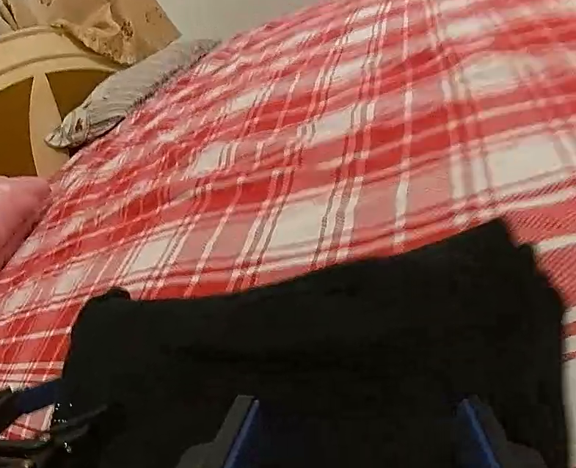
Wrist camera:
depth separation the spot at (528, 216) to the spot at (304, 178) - 184 mm
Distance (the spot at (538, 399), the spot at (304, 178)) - 290 mm
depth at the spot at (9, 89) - 1195 mm
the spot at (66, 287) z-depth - 497 mm
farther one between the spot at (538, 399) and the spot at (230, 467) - the spot at (538, 399)
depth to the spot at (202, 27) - 2047 mm
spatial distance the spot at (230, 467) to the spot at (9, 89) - 1518 mm
